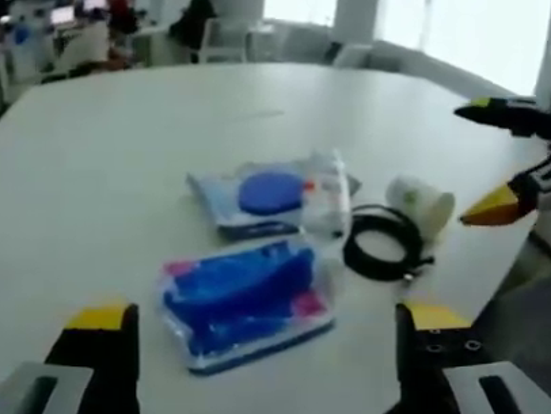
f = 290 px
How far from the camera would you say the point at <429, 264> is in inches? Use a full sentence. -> From the viewpoint of this photo, the point at <429, 264> is 12 inches away.
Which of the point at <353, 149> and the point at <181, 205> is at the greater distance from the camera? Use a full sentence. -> Ranking the point at <353, 149> and the point at <181, 205> by depth, the farther comes out as the point at <353, 149>.
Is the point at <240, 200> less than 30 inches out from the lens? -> Yes
